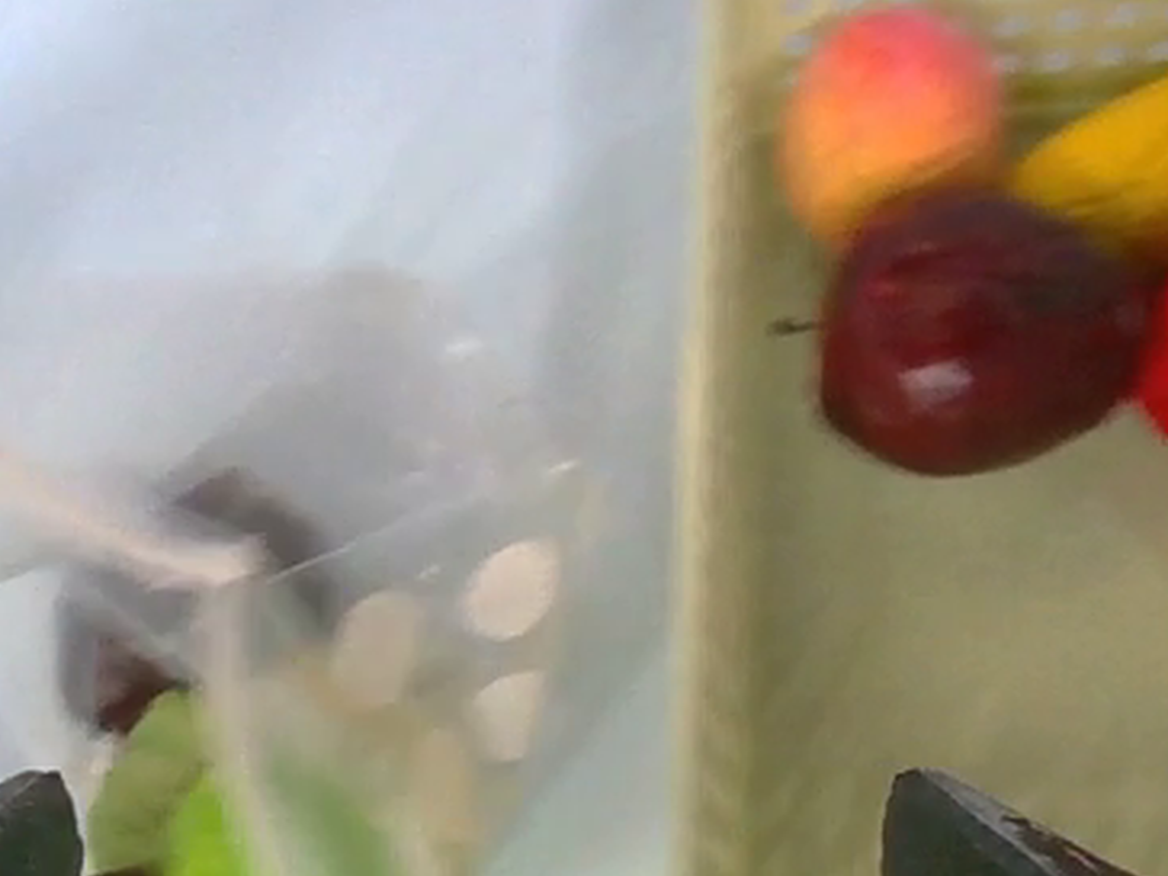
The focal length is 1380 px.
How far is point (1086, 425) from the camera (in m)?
0.349
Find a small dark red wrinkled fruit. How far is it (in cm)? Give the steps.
Position in the image: (986, 325)
Endpoints: (826, 333), (1143, 333)
Span in pixels = 1143 − 826 = 317 px
True span ≈ 7.7 cm
Depth = focal length × true span / span in pixels = 1380 × 7.7 / 317 = 33.5 cm
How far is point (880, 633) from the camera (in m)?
0.387
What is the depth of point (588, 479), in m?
0.422
